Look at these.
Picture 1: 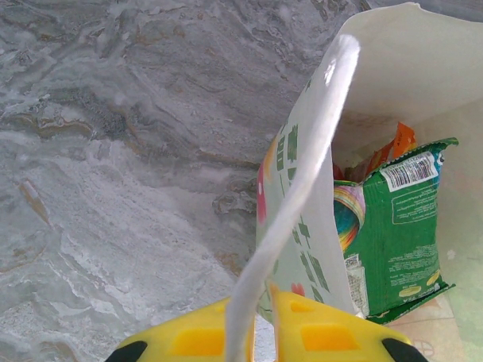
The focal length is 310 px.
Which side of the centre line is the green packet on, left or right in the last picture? right
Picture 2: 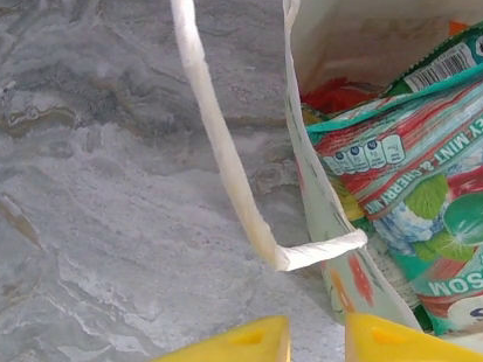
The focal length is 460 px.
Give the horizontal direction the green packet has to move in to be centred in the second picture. left
